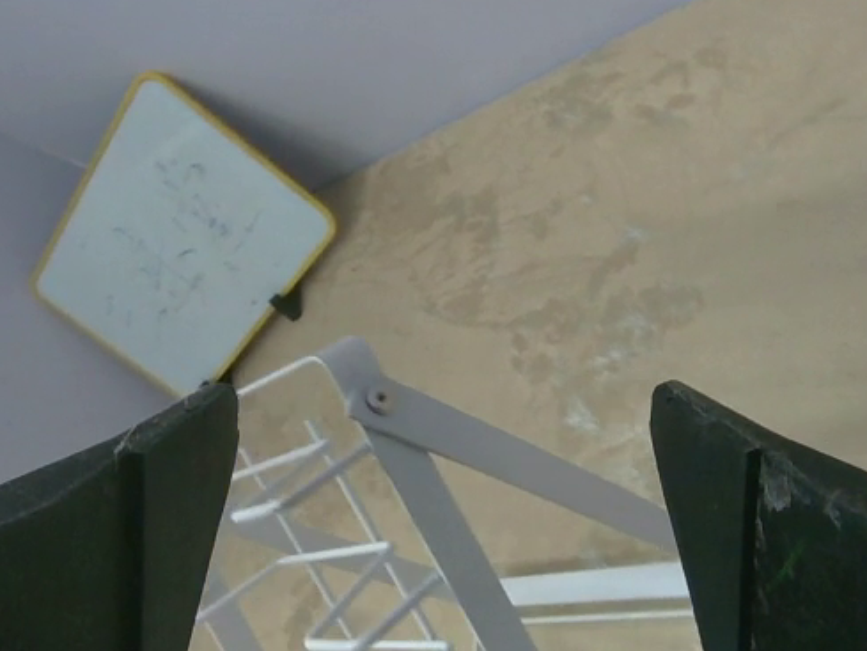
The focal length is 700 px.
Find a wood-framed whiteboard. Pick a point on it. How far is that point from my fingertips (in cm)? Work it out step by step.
Where the fingertips would meet: at (442, 397), depth ≈ 15.0 cm
Wood-framed whiteboard: at (181, 233), depth ≈ 65.4 cm
Ahead = object depth - fingertip depth = 65.4 - 15.0 = 50.4 cm
Right of the fingertips ≈ -25.0 cm
Down from the fingertips ≈ -10.1 cm
Straight-line distance = √(ahead² + right² + down²) = √(50.4² + (-25.0)² + (-10.1)²) = 57.2 cm
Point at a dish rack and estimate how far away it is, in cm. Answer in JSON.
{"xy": [406, 424], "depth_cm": 17.1}
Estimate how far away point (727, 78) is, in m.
0.359
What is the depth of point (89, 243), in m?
0.678
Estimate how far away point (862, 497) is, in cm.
8.3
